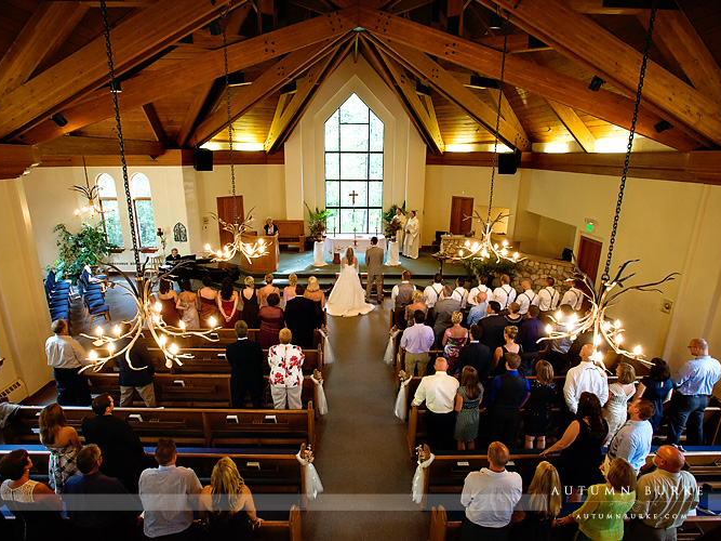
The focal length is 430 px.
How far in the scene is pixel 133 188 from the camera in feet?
39.8

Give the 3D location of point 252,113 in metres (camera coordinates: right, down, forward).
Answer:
(-3.22, -4.68, 12.64)

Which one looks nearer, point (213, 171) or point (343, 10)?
point (343, 10)

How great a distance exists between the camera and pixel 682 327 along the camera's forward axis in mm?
6593

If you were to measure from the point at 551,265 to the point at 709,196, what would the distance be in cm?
461

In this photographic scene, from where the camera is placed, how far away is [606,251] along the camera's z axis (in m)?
8.97

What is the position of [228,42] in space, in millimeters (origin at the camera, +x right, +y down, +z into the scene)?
(-2418, -4170, 7786)

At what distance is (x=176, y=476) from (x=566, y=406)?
402 centimetres

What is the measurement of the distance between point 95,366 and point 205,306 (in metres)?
3.02

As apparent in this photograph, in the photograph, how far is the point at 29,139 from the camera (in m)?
6.18

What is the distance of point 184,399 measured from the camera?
18.8ft

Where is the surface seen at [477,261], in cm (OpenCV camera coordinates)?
(299, -24, 1096)

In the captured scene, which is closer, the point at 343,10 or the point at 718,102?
the point at 718,102

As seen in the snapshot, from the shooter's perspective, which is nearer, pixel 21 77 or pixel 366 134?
pixel 21 77

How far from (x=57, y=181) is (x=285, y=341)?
403 inches

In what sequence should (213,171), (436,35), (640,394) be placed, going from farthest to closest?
(213,171) → (436,35) → (640,394)

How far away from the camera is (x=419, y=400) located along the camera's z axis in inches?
190

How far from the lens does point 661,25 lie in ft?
16.2

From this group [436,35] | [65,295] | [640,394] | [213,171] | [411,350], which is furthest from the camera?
[213,171]

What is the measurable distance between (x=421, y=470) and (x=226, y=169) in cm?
1145

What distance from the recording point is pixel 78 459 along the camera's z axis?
2.96 metres

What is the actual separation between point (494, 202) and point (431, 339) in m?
8.71

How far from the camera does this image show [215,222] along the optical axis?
1294 cm
